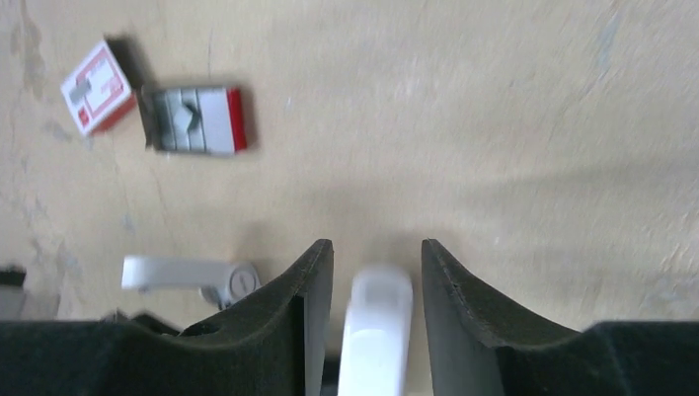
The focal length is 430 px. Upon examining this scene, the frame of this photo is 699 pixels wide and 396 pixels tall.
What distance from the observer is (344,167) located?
0.226 meters

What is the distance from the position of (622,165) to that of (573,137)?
0.021 metres

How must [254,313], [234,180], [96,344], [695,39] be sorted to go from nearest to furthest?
1. [96,344]
2. [254,313]
3. [695,39]
4. [234,180]

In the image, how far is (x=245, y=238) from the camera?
27.8 centimetres

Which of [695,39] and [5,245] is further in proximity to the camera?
[5,245]

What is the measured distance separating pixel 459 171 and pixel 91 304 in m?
0.371

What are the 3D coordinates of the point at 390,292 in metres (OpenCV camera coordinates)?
(0.019, 0.042, 0.190)

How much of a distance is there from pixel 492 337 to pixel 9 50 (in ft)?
1.411

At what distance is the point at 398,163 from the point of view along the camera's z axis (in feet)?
0.688

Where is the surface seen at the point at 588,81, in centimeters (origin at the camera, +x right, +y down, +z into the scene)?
(9.2, -4.5, 15.9)

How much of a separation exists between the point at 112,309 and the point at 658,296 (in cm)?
40.7

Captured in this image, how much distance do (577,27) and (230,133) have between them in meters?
0.176

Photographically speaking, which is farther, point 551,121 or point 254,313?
point 551,121

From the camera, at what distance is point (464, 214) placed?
19.9 centimetres

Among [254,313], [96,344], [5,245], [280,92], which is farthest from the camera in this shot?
[5,245]

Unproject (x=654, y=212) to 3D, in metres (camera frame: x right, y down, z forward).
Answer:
(0.120, 0.006, 0.159)

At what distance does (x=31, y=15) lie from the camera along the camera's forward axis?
1.074ft

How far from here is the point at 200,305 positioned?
322 millimetres

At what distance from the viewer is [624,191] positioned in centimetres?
16.2

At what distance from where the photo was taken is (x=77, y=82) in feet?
0.969

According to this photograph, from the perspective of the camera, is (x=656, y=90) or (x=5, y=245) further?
(x=5, y=245)

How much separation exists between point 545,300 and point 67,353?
0.640 ft

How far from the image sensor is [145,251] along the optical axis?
1.109ft
